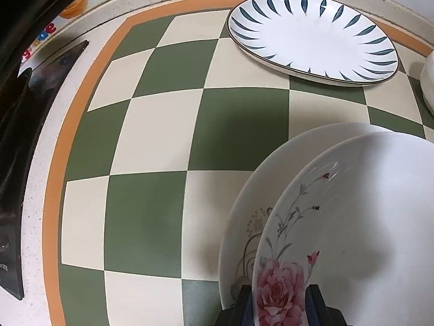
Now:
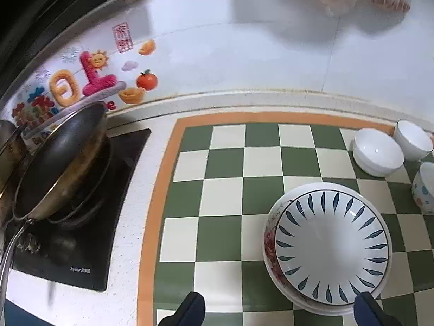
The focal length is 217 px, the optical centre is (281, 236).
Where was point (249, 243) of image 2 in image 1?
[198, 242]
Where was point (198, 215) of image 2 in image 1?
[110, 173]
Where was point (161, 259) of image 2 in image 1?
[63, 259]
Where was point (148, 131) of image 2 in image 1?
[86, 43]
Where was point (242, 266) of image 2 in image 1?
[184, 292]
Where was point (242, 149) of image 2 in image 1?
[213, 41]
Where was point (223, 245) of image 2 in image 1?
[149, 242]
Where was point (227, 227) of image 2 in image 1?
[155, 200]
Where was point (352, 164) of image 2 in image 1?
[417, 100]
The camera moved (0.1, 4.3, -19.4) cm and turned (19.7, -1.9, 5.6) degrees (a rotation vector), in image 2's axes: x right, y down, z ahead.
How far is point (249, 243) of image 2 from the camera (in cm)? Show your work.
Match in image 1: (198, 242)
Lens distortion: too large to triangulate
Depth ≈ 32.0 cm
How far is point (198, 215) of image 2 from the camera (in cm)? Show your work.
Match in image 1: (110, 173)
Lens distortion: too large to triangulate
Depth ≈ 33.1 cm
